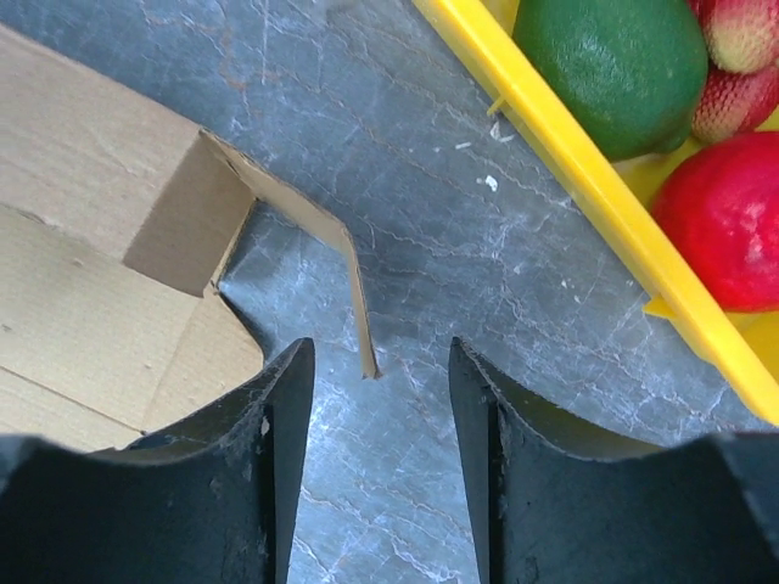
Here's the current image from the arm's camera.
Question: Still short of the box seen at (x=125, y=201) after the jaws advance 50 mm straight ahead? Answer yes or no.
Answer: no

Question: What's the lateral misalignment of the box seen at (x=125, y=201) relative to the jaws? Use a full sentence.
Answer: The side-to-side move that centers the gripper on the box seen at (x=125, y=201) is 77 mm to the left.

